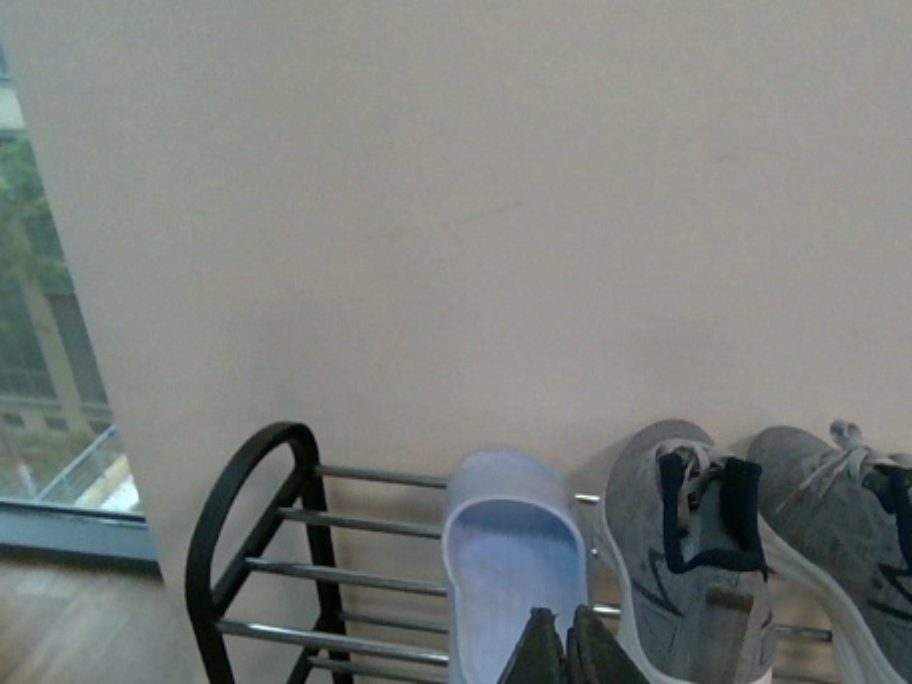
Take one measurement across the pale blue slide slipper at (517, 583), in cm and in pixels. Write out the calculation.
Actual size ≈ 8.8 cm
Edges: (448, 587), (588, 579)
Size in the image = sqrt((588 - 448)^2 + (587 - 579)^2) = 140 px
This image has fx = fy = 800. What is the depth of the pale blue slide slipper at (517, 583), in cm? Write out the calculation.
Distance = focal length * actual size / size in the image = 800 * 8.8 / 140 = 50.3 cm
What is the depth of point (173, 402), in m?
0.659
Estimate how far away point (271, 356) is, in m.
0.620
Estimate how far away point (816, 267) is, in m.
0.523
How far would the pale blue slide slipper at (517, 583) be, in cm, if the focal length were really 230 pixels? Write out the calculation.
Distance = focal length * actual size / size in the image = 230 * 8.8 / 140 = 14.5 cm
